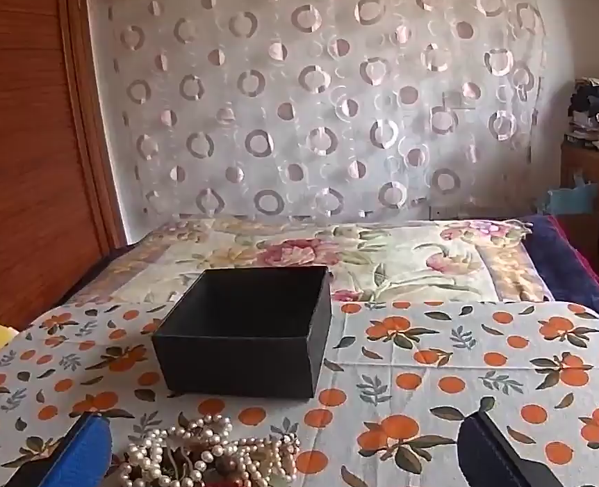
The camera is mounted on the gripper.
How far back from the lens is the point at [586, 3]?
The camera is 1.641m from the point at [586, 3].
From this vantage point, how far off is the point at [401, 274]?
It's about 1.133m away.
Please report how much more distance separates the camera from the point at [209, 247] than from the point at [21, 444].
Looks like 1.150m.
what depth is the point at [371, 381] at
About 0.328m from the camera.
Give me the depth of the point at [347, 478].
Roughly 0.237m.
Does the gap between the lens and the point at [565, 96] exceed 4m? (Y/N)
N
